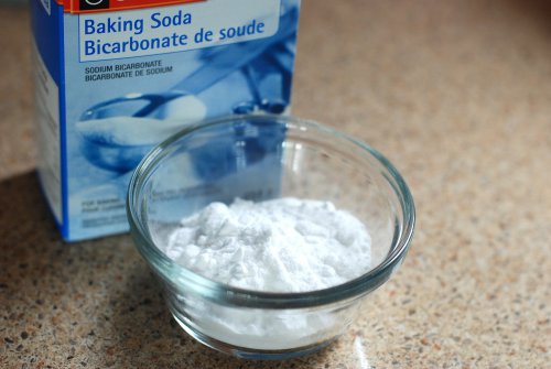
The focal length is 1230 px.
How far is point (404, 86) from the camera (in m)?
0.56
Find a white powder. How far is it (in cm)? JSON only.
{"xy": [273, 245], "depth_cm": 40.6}
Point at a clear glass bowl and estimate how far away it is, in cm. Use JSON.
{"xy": [266, 177], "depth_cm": 46.9}
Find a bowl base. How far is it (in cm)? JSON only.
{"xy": [248, 351], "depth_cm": 40.5}
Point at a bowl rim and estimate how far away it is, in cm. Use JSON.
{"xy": [254, 295], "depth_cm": 37.7}
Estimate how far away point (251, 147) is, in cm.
46.4
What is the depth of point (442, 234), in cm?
47.4
